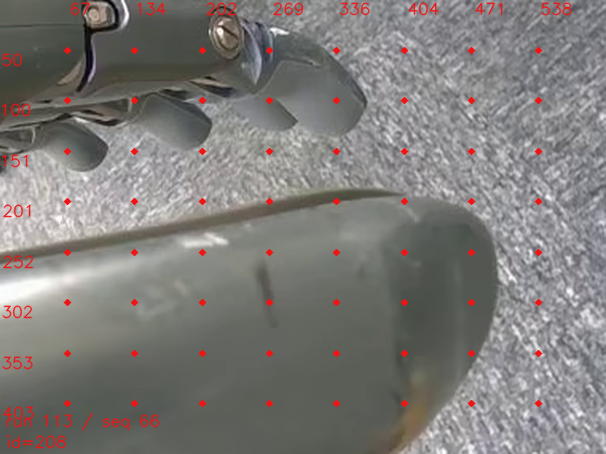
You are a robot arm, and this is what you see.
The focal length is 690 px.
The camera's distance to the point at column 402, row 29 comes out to 84.3 centimeters.
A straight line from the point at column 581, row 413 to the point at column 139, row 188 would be 64.7 centimeters long.
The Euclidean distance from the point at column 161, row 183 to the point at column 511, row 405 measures 55.8 centimeters.
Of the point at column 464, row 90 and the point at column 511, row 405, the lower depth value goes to the point at column 511, row 405.
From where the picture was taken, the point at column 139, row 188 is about 100.0 centimeters away.
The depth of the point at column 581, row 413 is 61.1 centimeters.
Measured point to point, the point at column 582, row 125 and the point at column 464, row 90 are 12.7 centimeters apart.
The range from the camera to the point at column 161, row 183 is 97.8 centimeters.
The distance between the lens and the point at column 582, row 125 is 69.4 centimeters.
